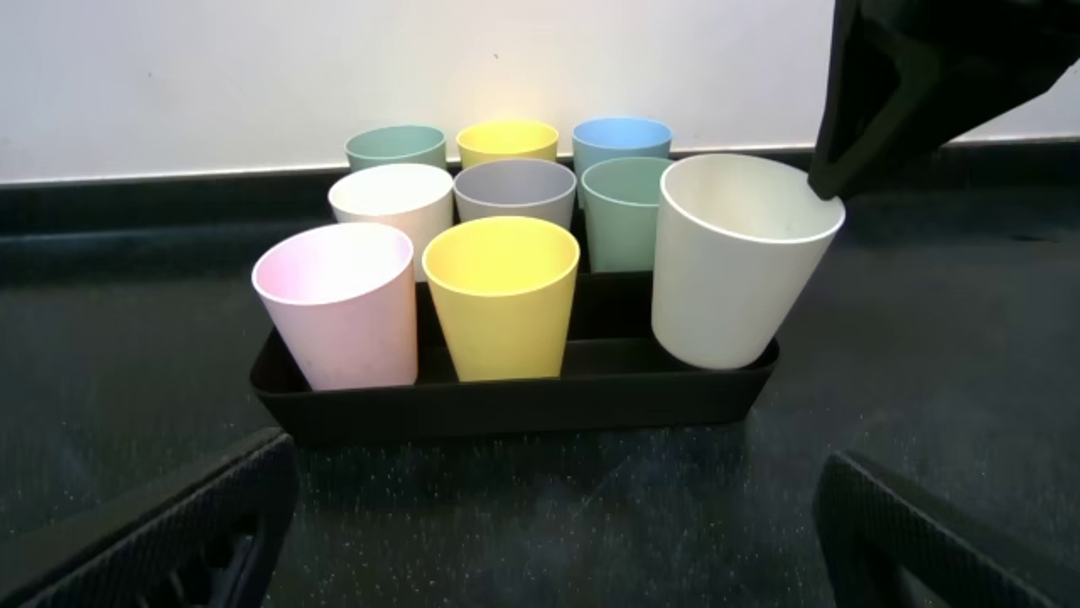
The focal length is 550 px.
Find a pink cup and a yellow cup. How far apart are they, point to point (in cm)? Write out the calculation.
Pink cup: at (331, 277), depth: about 29.9 cm
Yellow cup: at (500, 260), depth: about 30.2 cm
Difference in the image plane: about 9.3 cm
Depth difference = 30.2 - 29.9 = 0.3 cm
Distance = sqrt(difference in the image plane^2 + depth difference^2) = sqrt(9.3^2 + 0.3^2) = 9.3 cm
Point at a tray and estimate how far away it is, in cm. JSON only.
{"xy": [628, 387], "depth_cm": 26.7}
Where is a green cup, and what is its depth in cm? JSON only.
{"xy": [620, 183], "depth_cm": 38.1}
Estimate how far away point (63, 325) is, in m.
0.392
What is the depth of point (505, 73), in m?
0.470
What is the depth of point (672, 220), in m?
0.237
